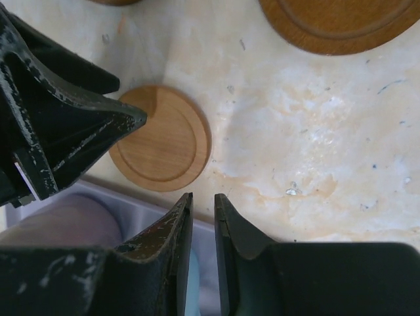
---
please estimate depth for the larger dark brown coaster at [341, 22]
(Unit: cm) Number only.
15.5
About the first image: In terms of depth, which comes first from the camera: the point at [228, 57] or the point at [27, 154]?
point at [27, 154]
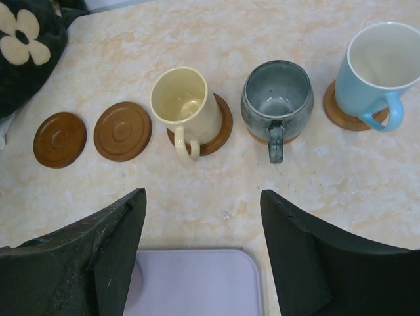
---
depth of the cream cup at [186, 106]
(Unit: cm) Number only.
41.5
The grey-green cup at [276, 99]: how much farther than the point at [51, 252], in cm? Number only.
32.7
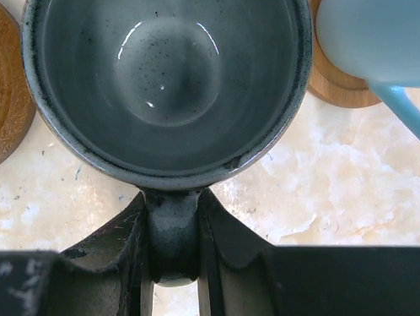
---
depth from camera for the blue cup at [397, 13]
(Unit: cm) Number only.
12.5
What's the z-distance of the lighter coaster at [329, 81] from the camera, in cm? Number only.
19.6
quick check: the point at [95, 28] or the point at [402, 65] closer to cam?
point at [95, 28]
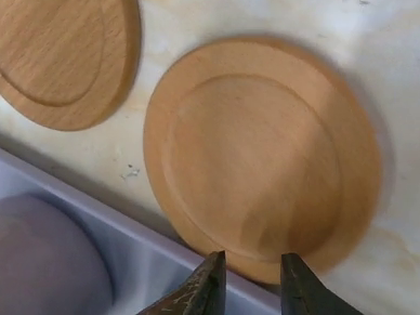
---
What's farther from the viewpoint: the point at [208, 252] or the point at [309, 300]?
point at [208, 252]
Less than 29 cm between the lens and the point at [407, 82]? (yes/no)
Yes.
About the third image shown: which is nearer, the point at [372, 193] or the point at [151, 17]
point at [151, 17]
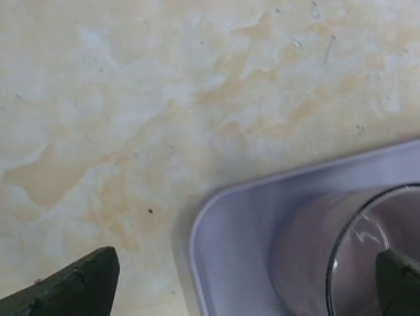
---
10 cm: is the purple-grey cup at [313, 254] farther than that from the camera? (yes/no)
Yes.
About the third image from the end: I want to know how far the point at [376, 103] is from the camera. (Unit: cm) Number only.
20.5
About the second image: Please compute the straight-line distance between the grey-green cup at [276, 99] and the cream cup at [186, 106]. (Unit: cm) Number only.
14.2
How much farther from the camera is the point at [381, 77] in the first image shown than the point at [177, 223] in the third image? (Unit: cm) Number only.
6.2
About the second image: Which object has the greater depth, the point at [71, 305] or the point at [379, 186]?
point at [379, 186]
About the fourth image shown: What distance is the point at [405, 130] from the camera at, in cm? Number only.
12.1
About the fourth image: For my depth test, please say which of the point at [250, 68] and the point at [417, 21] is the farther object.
point at [250, 68]
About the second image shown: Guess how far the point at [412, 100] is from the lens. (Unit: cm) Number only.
35.9
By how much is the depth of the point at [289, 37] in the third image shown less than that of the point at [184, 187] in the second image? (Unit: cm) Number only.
30.0
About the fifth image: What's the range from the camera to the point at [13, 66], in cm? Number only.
24.8
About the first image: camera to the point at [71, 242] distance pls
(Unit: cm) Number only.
19.3
